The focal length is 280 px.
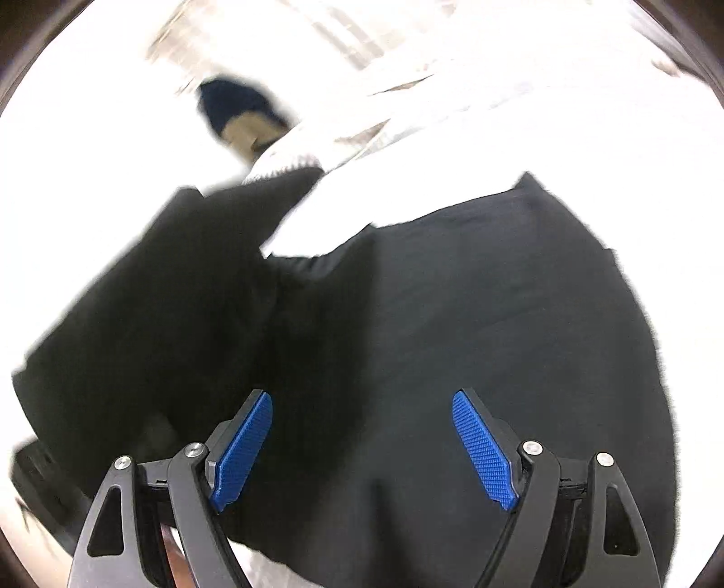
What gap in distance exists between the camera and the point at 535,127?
0.287 m

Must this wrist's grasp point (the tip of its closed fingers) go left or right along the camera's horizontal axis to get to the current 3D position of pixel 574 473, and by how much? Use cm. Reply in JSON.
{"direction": "right", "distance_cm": 6.1}

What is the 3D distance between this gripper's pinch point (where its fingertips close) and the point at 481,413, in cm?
5.7

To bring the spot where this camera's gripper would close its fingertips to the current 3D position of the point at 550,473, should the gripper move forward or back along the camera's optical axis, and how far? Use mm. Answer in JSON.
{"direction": "back", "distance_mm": 75}

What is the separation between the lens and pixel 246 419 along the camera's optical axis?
87 mm

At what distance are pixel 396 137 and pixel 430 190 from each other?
0.335 metres

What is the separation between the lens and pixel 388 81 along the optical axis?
494 mm

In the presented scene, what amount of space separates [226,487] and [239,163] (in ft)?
8.033

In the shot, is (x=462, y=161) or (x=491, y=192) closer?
(x=491, y=192)

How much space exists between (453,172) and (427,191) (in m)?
0.049

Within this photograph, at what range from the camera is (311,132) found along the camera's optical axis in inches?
27.76

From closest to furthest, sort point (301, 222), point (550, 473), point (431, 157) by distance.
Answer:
1. point (550, 473)
2. point (431, 157)
3. point (301, 222)

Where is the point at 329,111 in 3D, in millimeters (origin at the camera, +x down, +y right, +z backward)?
(-593, -100, -642)

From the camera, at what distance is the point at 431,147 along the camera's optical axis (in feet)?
1.457

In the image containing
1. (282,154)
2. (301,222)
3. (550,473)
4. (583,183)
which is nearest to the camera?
(550,473)

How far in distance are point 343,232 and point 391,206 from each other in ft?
0.318

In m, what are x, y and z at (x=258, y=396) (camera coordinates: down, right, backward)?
(0.032, -0.042, -0.103)

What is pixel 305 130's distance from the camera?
0.727 metres

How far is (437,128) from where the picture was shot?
490mm

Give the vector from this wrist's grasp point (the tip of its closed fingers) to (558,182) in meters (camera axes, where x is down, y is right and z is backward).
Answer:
(-0.179, 0.205, -0.088)

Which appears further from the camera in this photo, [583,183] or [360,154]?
[360,154]

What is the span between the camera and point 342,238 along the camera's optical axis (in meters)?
0.447

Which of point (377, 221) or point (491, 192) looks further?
point (377, 221)

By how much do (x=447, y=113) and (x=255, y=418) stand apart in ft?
2.101

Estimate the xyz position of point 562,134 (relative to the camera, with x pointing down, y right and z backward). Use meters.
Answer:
(-0.247, 0.267, -0.243)

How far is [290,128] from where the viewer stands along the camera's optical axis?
5.968 ft
